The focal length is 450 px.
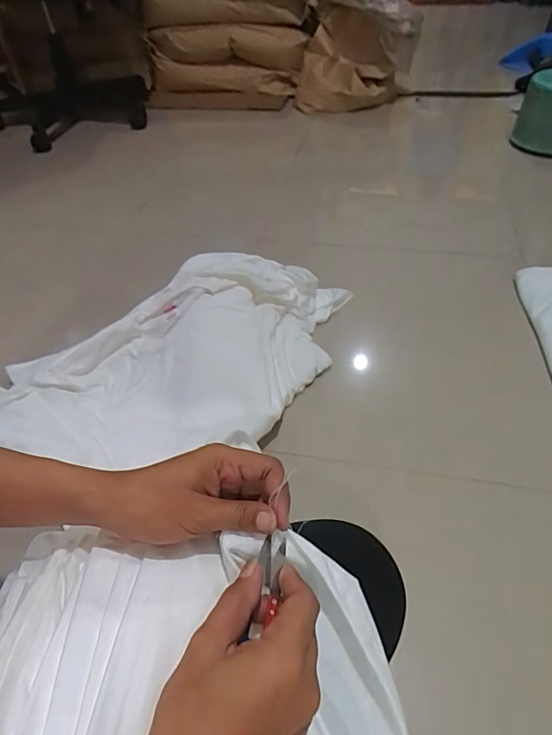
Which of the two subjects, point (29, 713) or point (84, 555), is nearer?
point (29, 713)

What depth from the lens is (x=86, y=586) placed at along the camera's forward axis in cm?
33.8

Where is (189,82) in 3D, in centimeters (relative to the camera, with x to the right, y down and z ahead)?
(-34.5, -112.2, 185.9)

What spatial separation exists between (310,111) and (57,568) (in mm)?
1757

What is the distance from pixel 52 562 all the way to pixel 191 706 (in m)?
0.19

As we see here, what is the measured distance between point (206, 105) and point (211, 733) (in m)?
2.12

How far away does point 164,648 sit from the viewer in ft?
0.99

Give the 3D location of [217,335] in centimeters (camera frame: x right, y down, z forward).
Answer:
(-9.4, -4.9, 73.1)

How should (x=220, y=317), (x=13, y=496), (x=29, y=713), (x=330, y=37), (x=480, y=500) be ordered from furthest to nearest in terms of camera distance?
(x=330, y=37), (x=220, y=317), (x=480, y=500), (x=13, y=496), (x=29, y=713)

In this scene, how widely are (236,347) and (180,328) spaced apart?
4.87 inches

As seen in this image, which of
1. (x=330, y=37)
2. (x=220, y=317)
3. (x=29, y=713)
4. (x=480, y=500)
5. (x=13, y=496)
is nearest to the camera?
(x=29, y=713)

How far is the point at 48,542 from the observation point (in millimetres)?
425

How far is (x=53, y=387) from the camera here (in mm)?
701

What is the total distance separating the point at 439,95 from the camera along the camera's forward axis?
1.82 m

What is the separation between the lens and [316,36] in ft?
5.46

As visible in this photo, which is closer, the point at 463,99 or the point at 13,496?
the point at 13,496

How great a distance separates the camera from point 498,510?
579mm

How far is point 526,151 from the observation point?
1.41 meters

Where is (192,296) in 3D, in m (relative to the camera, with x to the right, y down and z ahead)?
(-0.145, -0.120, 0.792)

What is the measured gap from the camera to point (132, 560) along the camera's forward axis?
1.167 feet

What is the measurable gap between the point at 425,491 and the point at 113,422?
1.531 ft

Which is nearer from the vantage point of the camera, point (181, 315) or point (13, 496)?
point (13, 496)

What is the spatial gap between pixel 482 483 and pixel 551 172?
123.8cm
